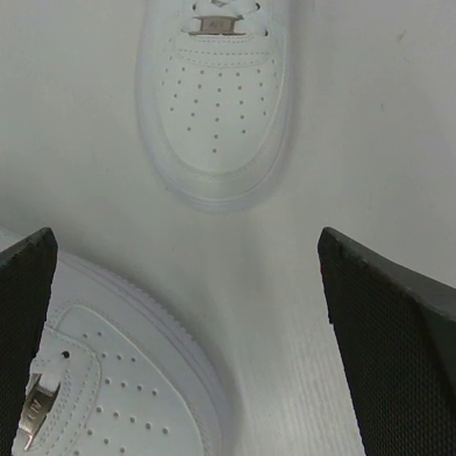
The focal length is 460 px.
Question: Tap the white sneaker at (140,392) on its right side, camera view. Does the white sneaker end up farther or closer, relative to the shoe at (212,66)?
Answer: farther

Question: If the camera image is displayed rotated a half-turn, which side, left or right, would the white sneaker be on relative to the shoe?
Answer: right

